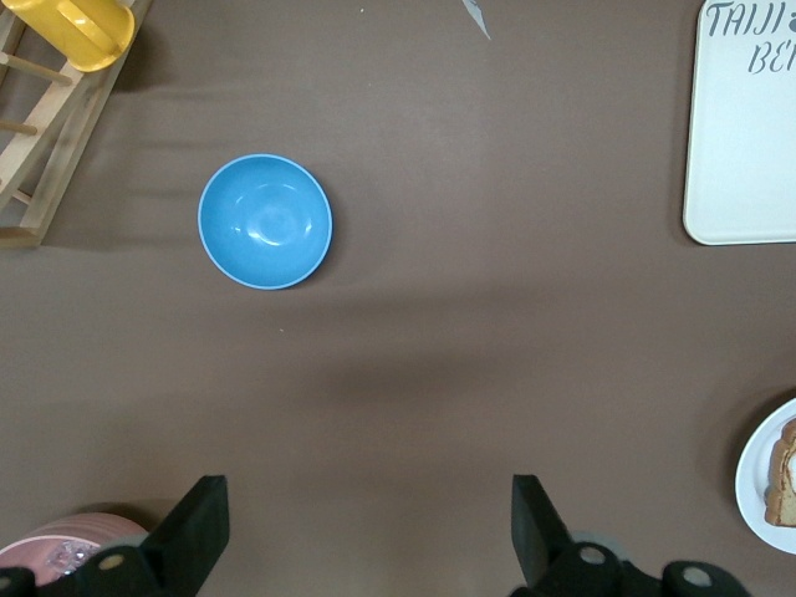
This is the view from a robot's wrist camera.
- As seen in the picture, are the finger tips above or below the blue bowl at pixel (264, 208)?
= below
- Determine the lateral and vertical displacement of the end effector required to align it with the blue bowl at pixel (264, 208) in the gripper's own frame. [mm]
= left 138; up 133
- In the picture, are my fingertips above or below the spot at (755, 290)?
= below
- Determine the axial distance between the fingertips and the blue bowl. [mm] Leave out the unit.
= 363
